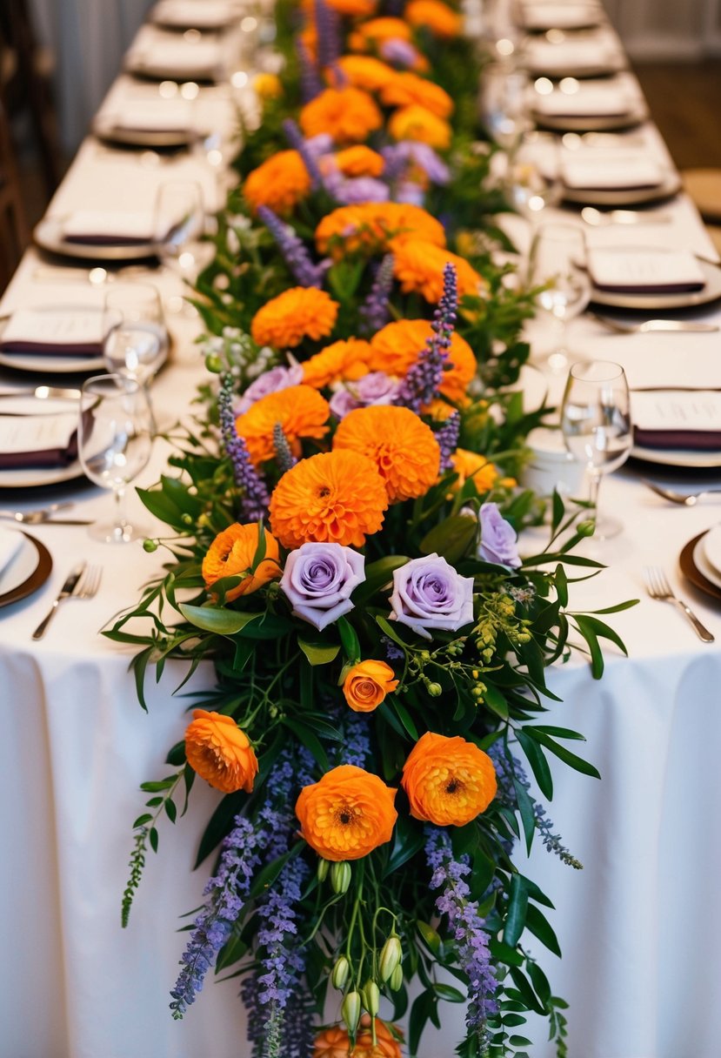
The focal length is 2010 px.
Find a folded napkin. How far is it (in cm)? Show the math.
Pixel: (645, 271)
Endpoints: (588, 268), (703, 275)
Span in the image = √((703 − 588)² + (275 − 268)²) = 115 px
True span ≈ 19.4 cm
Depth = focal length × true span ÷ span in the image = 2010 × 19.4 ÷ 115 = 339.1 cm
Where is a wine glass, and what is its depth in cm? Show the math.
Pixel: (598, 425)
Endpoints: (594, 362), (603, 539)
Span in the image = √((603 − 594)² + (539 − 362)²) = 177 px
True span ≈ 22.5 cm
Depth = focal length × true span ÷ span in the image = 2010 × 22.5 ÷ 177 = 255.5 cm
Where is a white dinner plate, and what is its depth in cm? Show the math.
Pixel: (84, 250)
Endpoints: (33, 233), (153, 256)
Span in the image = √((153 − 33)² + (256 − 233)²) = 122 px
True span ≈ 21.7 cm
Depth = focal length × true span ÷ span in the image = 2010 × 21.7 ÷ 122 = 357.5 cm
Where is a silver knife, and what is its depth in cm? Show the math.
Pixel: (60, 597)
Endpoints: (35, 638), (83, 562)
Span in the image = √((83 − 35)² + (638 − 562)²) = 90 px
True span ≈ 11.3 cm
Depth = focal length × true span ÷ span in the image = 2010 × 11.3 ÷ 90 = 252.4 cm
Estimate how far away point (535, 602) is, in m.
2.31
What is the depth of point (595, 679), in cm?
235.5
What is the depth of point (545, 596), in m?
2.32
